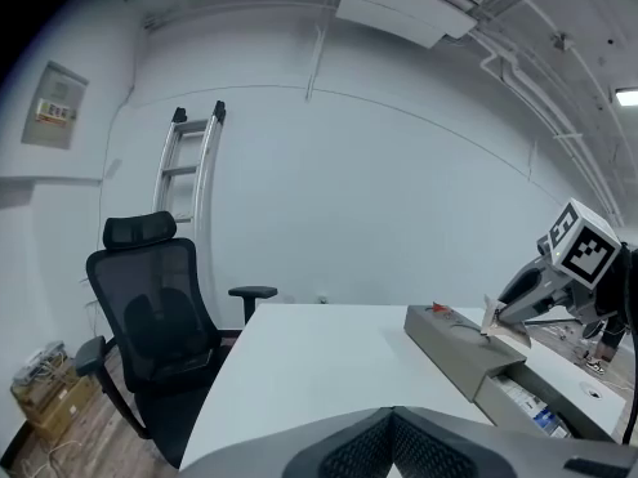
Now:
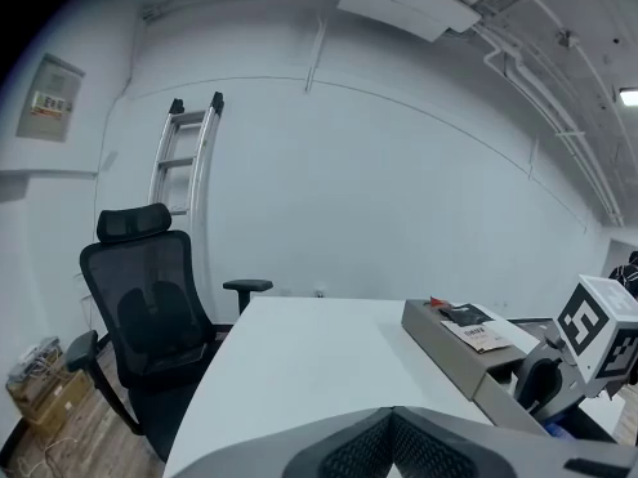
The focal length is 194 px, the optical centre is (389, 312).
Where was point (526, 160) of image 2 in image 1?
[525, 164]
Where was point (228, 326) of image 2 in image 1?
[234, 332]
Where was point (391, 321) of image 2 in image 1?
[393, 326]
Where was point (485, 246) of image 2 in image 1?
[486, 250]
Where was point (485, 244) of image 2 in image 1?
[486, 248]
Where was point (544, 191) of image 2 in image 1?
[543, 194]
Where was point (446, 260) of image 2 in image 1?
[447, 265]
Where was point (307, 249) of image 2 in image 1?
[310, 256]
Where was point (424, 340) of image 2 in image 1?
[426, 345]
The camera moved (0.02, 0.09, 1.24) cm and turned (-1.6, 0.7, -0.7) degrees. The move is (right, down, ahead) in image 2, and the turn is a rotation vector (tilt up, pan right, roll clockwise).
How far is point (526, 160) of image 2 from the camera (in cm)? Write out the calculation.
Match in image 1: (525, 164)
Lens distortion: too large to triangulate
Depth ~ 175.4 cm
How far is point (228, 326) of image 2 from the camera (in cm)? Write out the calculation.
Match in image 1: (234, 332)
Lens distortion: too large to triangulate
Depth ~ 148.9 cm
